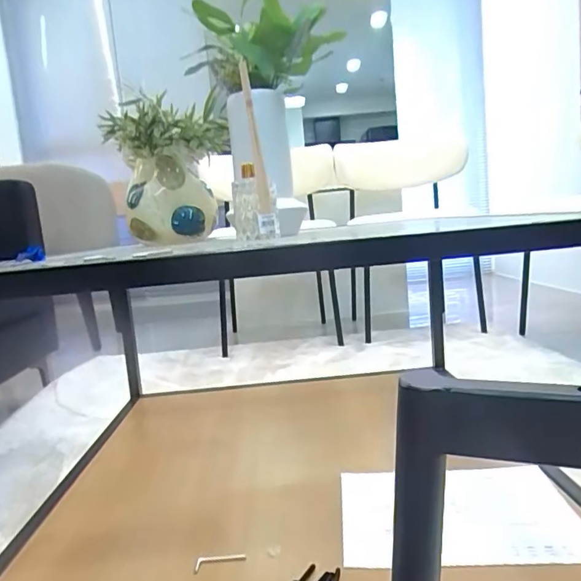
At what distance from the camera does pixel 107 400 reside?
1424mm

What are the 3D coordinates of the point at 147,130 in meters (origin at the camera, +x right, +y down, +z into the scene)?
(-0.247, -0.276, 0.849)

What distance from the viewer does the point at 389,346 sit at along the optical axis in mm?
1744

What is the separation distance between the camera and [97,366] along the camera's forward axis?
69.97 inches

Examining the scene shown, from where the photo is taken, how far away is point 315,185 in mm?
2221

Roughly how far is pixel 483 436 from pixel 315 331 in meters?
2.086

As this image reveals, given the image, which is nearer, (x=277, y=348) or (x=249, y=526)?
(x=249, y=526)

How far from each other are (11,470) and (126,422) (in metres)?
0.241

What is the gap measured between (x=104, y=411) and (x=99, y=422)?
52 mm

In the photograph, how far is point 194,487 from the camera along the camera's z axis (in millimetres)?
792

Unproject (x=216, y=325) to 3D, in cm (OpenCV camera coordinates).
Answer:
(-42.2, 19.8, 280.4)

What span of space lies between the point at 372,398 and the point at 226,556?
601 millimetres

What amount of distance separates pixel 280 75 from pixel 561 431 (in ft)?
2.198

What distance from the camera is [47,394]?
4.925 feet

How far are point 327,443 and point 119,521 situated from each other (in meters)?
0.365

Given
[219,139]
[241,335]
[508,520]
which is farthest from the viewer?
[241,335]

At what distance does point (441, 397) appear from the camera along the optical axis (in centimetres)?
20.5

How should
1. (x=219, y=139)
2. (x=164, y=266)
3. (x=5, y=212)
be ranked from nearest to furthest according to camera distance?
(x=164, y=266), (x=219, y=139), (x=5, y=212)

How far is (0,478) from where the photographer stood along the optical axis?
985mm

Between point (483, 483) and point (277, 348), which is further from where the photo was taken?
point (277, 348)

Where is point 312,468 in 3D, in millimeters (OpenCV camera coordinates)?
(35, 287, 791)

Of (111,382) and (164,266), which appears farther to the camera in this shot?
(111,382)

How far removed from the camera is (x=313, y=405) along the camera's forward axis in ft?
3.607
